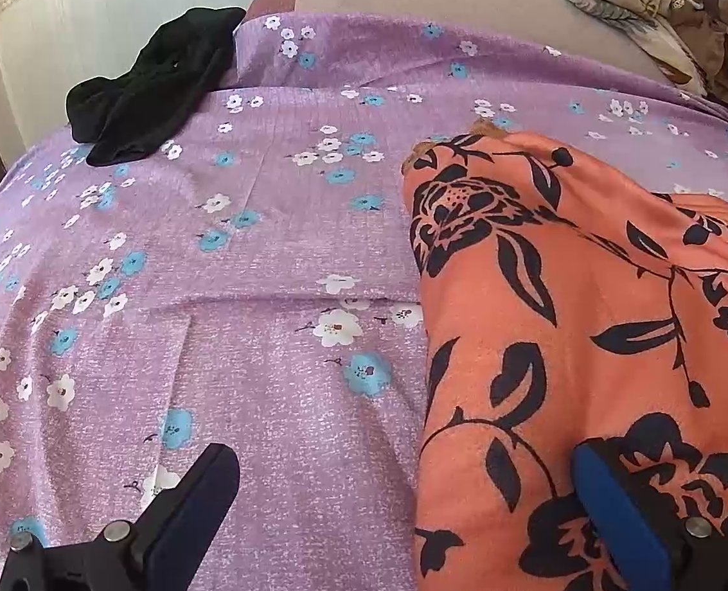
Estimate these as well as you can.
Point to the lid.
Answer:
I can't tell, because I don't see any lid.
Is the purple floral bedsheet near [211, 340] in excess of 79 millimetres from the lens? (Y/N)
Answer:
Y.
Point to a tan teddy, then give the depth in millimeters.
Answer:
I can't spot any tan teddy.
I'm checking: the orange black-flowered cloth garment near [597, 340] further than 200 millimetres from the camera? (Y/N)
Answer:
N.
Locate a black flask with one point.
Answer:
I don't see any black flask in this image.
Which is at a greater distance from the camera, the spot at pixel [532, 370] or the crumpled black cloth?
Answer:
The crumpled black cloth.
